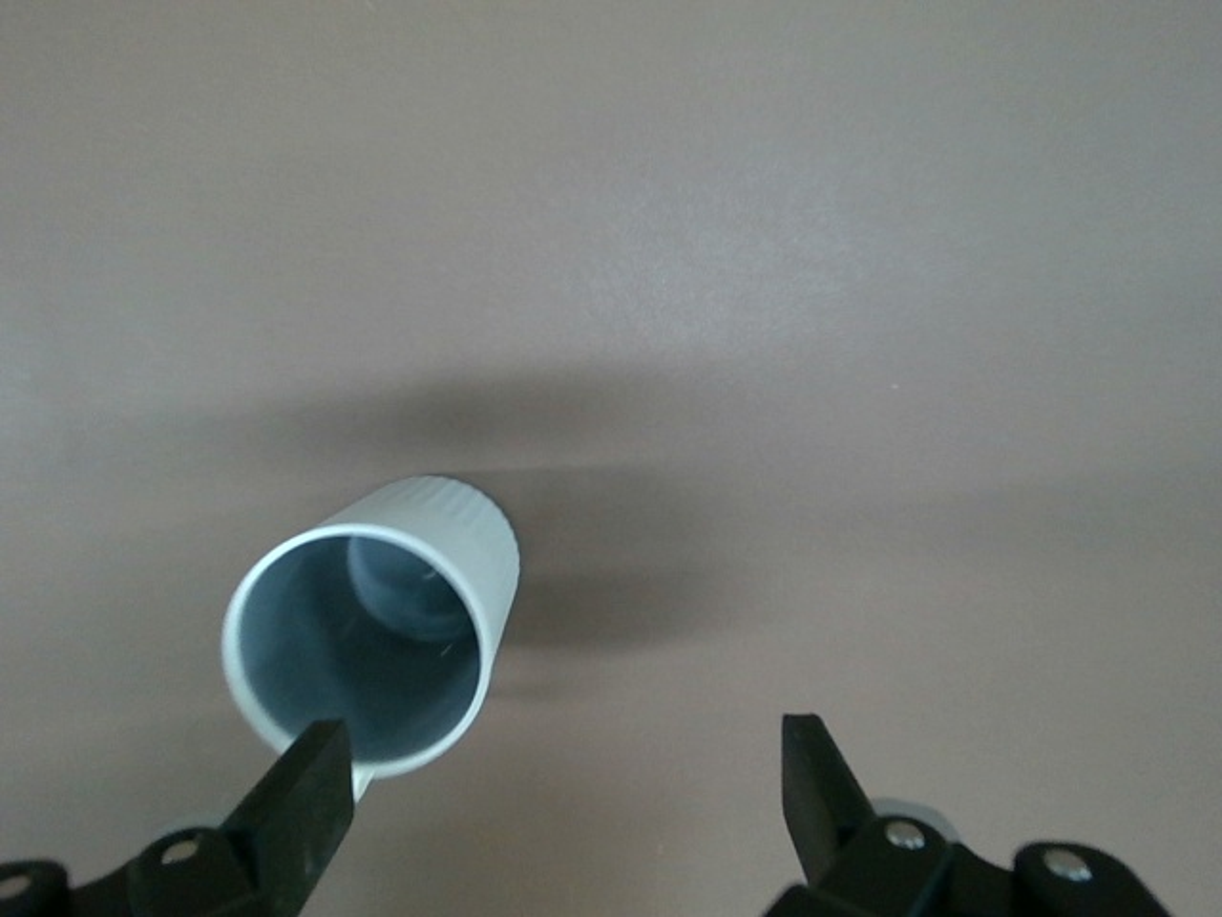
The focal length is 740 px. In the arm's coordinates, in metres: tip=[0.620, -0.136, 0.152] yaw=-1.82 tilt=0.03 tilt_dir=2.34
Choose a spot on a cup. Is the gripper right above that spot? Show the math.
Cup: at (367, 621)
Going straight down, the gripper lands at: (593, 546)
Offset right in the image ≈ -0.098 m
Offset up in the image ≈ -0.030 m
Image right, in the arm's axes = (cos(yaw), sin(yaw)) = (cos(-1.82), sin(-1.82)) = (-0.247, -0.969)
Image up, in the arm's axes = (-sin(yaw), cos(yaw)) = (0.969, -0.247)
Move = offset right × image right + offset up × image up = -0.098 × (-0.247, -0.969) + (-0.030) × (0.969, -0.247) = (-0.005, 0.102) m
Goal = tip + move = (0.620, -0.136) + (-0.005, 0.102) = (0.615, -0.034) m
Distance to move = √((-0.005)² + 0.102²) = 0.102 m
Lined up (within 0.02 m)? 0.102 ≥ 0.02, so no
